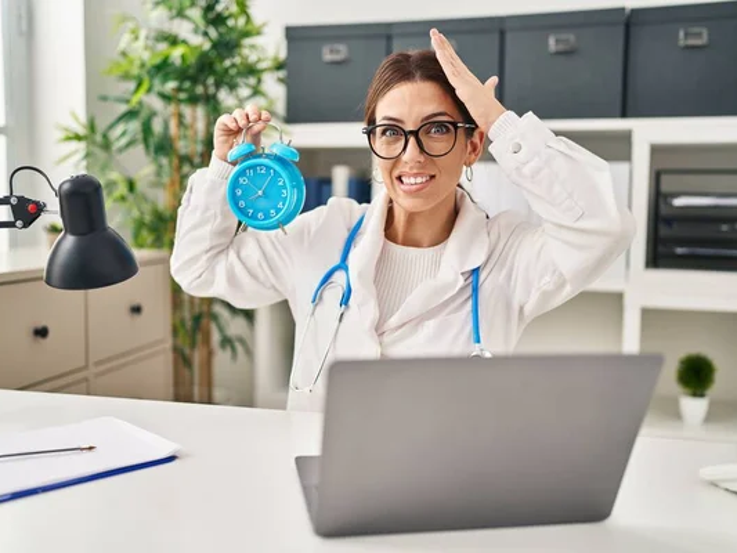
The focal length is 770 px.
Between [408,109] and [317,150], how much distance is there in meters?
1.34

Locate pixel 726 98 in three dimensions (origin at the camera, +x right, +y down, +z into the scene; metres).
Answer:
(1.01, -0.50, 2.17)

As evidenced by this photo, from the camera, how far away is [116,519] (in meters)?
0.78

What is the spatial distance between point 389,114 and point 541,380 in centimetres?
86

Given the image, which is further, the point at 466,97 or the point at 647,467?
the point at 466,97

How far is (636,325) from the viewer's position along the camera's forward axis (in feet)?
7.47

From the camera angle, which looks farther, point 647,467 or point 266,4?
point 266,4

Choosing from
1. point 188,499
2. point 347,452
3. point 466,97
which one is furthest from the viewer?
point 466,97

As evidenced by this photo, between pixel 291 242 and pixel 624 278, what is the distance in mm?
1209

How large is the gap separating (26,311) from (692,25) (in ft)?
6.44

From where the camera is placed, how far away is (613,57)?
222 centimetres

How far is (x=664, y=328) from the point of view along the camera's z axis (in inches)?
102

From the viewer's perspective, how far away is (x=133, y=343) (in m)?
2.41

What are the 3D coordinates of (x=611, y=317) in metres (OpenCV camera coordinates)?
(0.84, 0.14, 2.66)

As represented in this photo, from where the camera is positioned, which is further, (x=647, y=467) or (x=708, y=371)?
(x=708, y=371)

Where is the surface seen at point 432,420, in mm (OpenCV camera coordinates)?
(56, 128, 681)

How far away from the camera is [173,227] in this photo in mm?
2717

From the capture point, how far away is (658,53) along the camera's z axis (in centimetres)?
221

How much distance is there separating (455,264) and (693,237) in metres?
1.18

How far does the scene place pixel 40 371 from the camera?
6.56 ft

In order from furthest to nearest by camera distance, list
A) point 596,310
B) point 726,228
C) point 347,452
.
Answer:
point 596,310 > point 726,228 > point 347,452

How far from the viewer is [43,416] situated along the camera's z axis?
1.14 metres

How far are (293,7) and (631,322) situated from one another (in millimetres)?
1653
